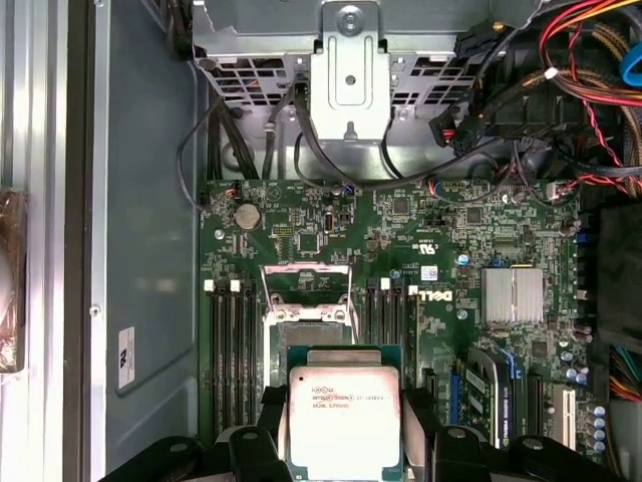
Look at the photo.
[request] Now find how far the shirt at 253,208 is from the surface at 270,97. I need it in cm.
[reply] I can't see the shirt here.
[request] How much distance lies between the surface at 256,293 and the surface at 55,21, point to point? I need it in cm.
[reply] About 30.6 centimeters, straight-line.
